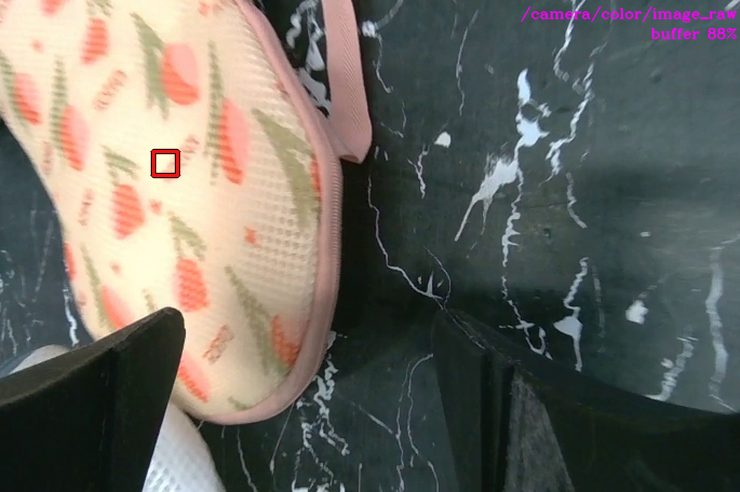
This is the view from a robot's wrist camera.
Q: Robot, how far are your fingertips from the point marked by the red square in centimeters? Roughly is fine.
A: 9 centimeters
